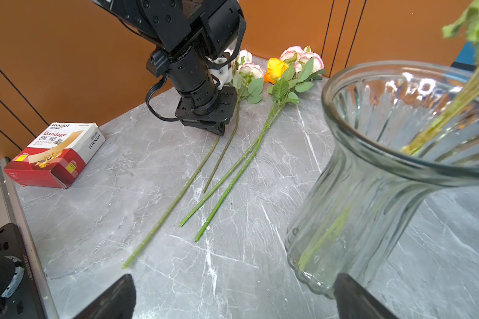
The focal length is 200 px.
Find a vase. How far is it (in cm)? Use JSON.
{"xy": [383, 100], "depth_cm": 14.1}
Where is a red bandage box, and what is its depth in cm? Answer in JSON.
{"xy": [48, 165], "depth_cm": 36.1}
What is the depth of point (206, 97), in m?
0.310
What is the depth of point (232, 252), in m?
0.282
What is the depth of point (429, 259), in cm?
25.6
